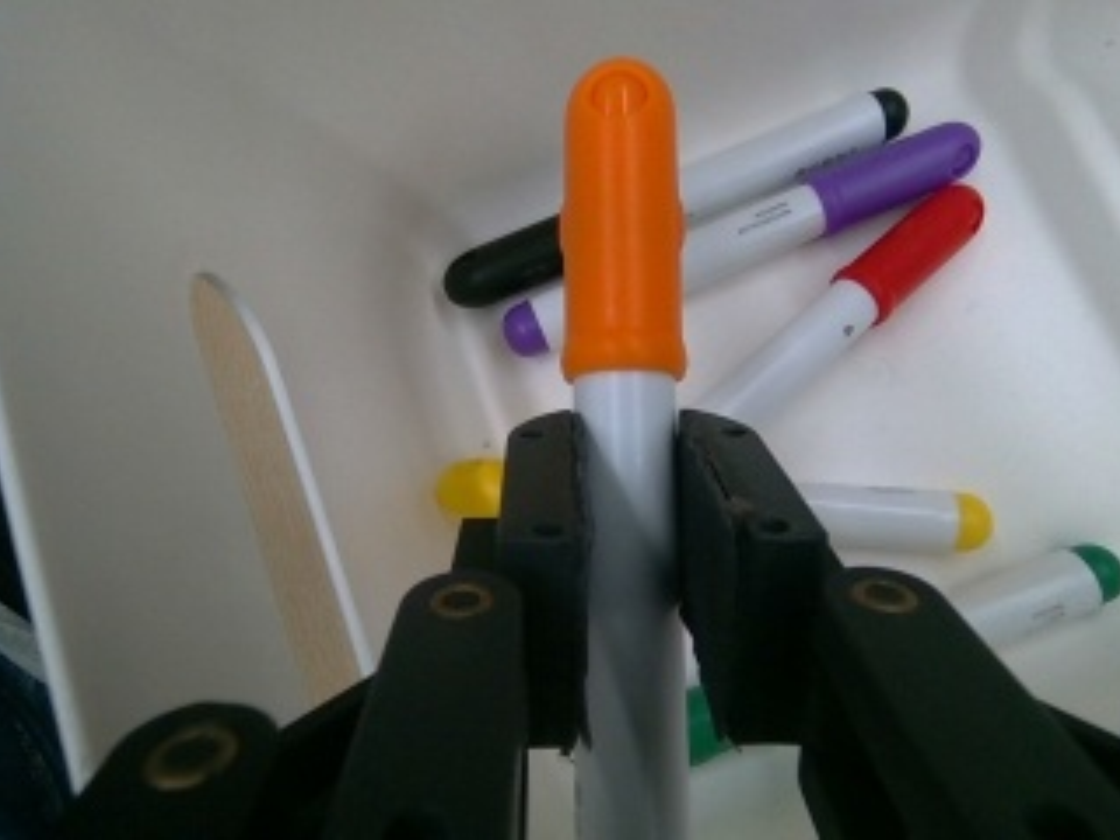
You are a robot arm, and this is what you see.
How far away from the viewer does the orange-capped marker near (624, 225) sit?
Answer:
approx. 0.102 m
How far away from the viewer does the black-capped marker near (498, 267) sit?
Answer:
approx. 0.201 m
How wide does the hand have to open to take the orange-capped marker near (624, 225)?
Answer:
approx. 0.017 m
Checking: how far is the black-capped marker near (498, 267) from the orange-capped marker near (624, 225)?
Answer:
approx. 0.103 m
